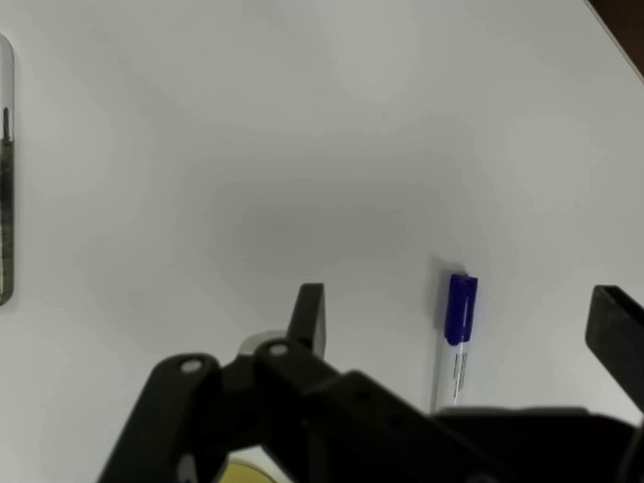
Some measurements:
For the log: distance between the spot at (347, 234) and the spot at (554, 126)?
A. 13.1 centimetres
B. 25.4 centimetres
A. 13.1 centimetres
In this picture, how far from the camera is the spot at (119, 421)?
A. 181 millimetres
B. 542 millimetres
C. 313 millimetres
C. 313 millimetres
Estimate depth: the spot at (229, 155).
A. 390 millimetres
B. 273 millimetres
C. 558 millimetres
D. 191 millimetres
B. 273 millimetres
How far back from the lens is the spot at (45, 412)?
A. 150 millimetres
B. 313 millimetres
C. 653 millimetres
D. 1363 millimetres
B. 313 millimetres
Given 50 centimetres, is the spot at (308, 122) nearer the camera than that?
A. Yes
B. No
A. Yes
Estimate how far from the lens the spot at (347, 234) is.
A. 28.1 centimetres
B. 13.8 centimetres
A. 28.1 centimetres
